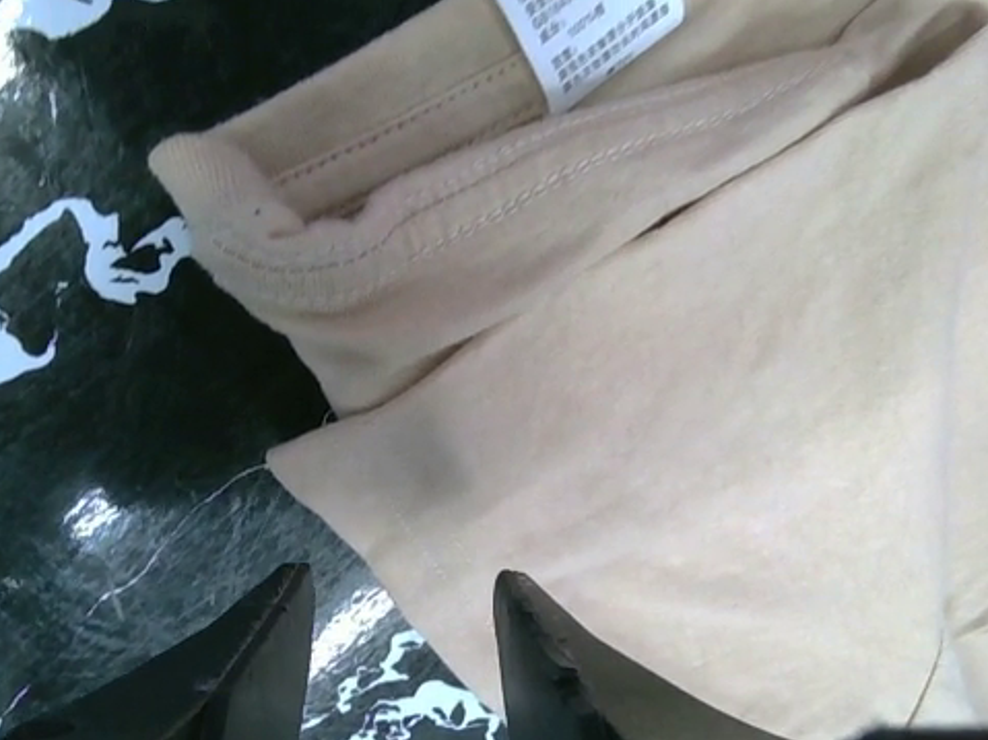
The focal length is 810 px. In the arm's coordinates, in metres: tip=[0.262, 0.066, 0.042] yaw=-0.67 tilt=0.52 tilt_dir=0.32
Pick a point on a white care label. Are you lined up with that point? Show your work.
White care label: pixel (578, 31)
Spot straight below the gripper: (372, 536)
Offset right in the picture ~ 0.038 m
Offset up in the picture ~ 0.094 m
Picture right, in the arm's axes = (cos(yaw), sin(yaw)) = (cos(-0.67), sin(-0.67)) = (0.784, -0.621)
Picture up, in the arm's axes = (-sin(yaw), cos(yaw)) = (0.621, 0.784)
Move = offset right * picture right + offset up * picture up = 0.038 * (0.784, -0.621) + 0.094 * (0.621, 0.784) = (0.088, 0.050) m
Goal = tip + move = (0.262, 0.066) + (0.088, 0.050) = (0.350, 0.116) m
Length of the move = sqrt(0.088**2 + 0.050**2) = 0.101 m
Lined up (within 0.02 m)? 0.101 >= 0.02, so no
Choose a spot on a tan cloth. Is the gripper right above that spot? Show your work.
Tan cloth: pixel (702, 351)
Spot straight below the gripper: (372, 536)
Offset right in the picture ~ 0.070 m
Offset up in the picture ~ 0.036 m
Picture right, in the arm's axes = (cos(yaw), sin(yaw)) = (cos(-0.67), sin(-0.67)) = (0.784, -0.621)
Picture up, in the arm's axes = (-sin(yaw), cos(yaw)) = (0.621, 0.784)
Move = offset right * picture right + offset up * picture up = 0.070 * (0.784, -0.621) + 0.036 * (0.621, 0.784) = (0.077, -0.015) m
Goal = tip + move = (0.262, 0.066) + (0.077, -0.015) = (0.339, 0.051) m
Length of the move = sqrt(0.077**2 + (-0.015)**2) = 0.078 m
Lined up (within 0.02 m)? 0.078 >= 0.02, so no
